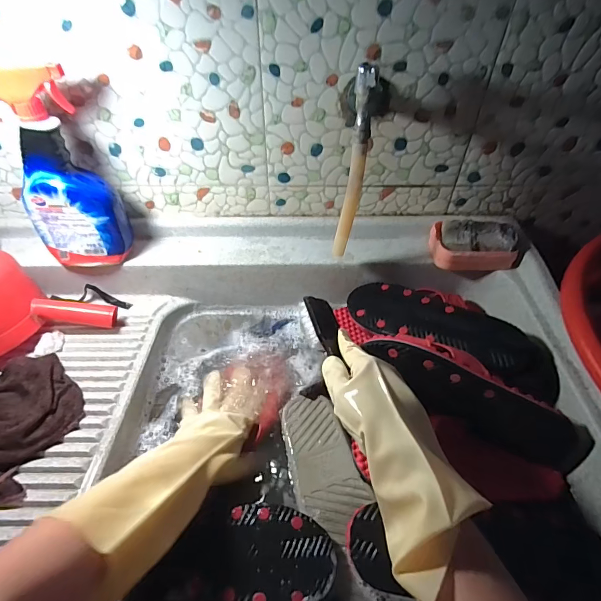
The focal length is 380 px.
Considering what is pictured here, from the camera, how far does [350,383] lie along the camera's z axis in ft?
1.25

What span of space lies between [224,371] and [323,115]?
39.4cm

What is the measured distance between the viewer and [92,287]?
0.63 metres

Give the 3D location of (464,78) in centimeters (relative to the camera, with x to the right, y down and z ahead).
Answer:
(21.1, -28.6, 49.0)

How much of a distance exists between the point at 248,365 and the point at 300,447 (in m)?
0.14

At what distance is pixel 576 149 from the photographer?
55.8 centimetres

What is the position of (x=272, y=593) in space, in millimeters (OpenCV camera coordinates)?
(-28, 296, 385)

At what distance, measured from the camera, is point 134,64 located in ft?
1.57

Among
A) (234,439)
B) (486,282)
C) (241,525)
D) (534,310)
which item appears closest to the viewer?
(241,525)

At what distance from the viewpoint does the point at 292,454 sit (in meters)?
0.50

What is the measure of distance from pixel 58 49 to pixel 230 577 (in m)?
0.64

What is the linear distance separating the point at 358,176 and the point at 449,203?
0.22m

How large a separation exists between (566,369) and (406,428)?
275mm

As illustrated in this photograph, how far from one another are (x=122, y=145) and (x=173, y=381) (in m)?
0.36

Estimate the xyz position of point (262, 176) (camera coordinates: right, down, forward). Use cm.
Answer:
(-5.9, -19.3, 59.4)

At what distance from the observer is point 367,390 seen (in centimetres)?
36.8

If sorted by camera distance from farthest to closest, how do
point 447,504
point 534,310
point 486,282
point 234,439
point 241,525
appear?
point 486,282 → point 534,310 → point 234,439 → point 241,525 → point 447,504

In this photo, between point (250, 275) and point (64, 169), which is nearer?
point (64, 169)

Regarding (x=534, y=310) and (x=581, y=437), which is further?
(x=534, y=310)

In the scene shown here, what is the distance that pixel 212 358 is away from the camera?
1.976ft

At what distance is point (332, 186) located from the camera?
1.987 ft

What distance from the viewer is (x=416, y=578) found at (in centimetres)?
27.5

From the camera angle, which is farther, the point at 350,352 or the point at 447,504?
the point at 350,352
